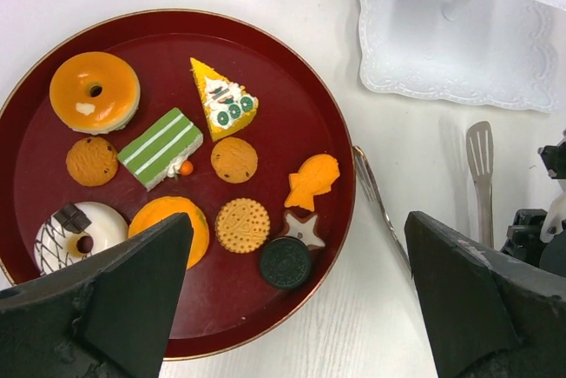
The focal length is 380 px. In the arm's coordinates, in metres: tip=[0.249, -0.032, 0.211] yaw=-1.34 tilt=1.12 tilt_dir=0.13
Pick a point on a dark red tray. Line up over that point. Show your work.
Dark red tray: pixel (231, 307)
Where the gripper would land: (256, 242)
Gap right in the image: about -0.020 m
Gap up in the image: about -0.054 m
Image right, in the arm's axes = (cos(yaw), sin(yaw)) = (cos(-1.34), sin(-1.34)) = (0.229, -0.973)
Image up, in the arm's axes = (-sin(yaw), cos(yaw)) = (0.973, 0.229)
Move = gap right * image right + gap up * image up = -0.020 * (0.229, -0.973) + (-0.054) * (0.973, 0.229) = (-0.057, 0.007) m
Target = tip + move = (0.249, -0.032) + (-0.057, 0.007) = (0.192, -0.025) m
Distance to move = sqrt((-0.057)^2 + 0.007^2) = 0.057 m
Lined up before the move (within 0.02 m)? 0.057 >= 0.02, so no
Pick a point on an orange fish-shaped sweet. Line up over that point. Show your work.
Orange fish-shaped sweet: pixel (311, 182)
Where the gripper would land: (256, 242)
Gap right in the image: about 0.048 m
Gap up in the image: about 0.055 m
Image right, in the arm's axes = (cos(yaw), sin(yaw)) = (cos(-1.34), sin(-1.34)) = (0.229, -0.973)
Image up, in the arm's axes = (-sin(yaw), cos(yaw)) = (0.973, 0.229)
Move = gap right * image right + gap up * image up = 0.048 * (0.229, -0.973) + 0.055 * (0.973, 0.229) = (0.065, -0.034) m
Target = tip + move = (0.249, -0.032) + (0.065, -0.034) = (0.314, -0.066) m
Distance to move = sqrt(0.065^2 + (-0.034)^2) = 0.073 m
Lined up before the move (within 0.02 m)? 0.073 >= 0.02, so no
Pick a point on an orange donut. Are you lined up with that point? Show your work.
Orange donut: pixel (93, 87)
Where the gripper would land: (256, 242)
Gap right in the image: about -0.139 m
Gap up in the image: about 0.125 m
Image right, in the arm's axes = (cos(yaw), sin(yaw)) = (cos(-1.34), sin(-1.34)) = (0.229, -0.973)
Image up, in the arm's axes = (-sin(yaw), cos(yaw)) = (0.973, 0.229)
Move = gap right * image right + gap up * image up = -0.139 * (0.229, -0.973) + 0.125 * (0.973, 0.229) = (0.090, 0.164) m
Target = tip + move = (0.249, -0.032) + (0.090, 0.164) = (0.339, 0.132) m
Distance to move = sqrt(0.090^2 + 0.164^2) = 0.187 m
Lined up (within 0.02 m)? 0.187 >= 0.02, so no
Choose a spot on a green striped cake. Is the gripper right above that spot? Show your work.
Green striped cake: pixel (152, 156)
Where the gripper would land: (256, 242)
Gap right in the image: about -0.089 m
Gap up in the image: about 0.069 m
Image right, in the arm's axes = (cos(yaw), sin(yaw)) = (cos(-1.34), sin(-1.34)) = (0.229, -0.973)
Image up, in the arm's axes = (-sin(yaw), cos(yaw)) = (0.973, 0.229)
Move = gap right * image right + gap up * image up = -0.089 * (0.229, -0.973) + 0.069 * (0.973, 0.229) = (0.047, 0.102) m
Target = tip + move = (0.249, -0.032) + (0.047, 0.102) = (0.296, 0.070) m
Distance to move = sqrt(0.047^2 + 0.102^2) = 0.112 m
Lined up (within 0.02 m)? 0.112 >= 0.02, so no
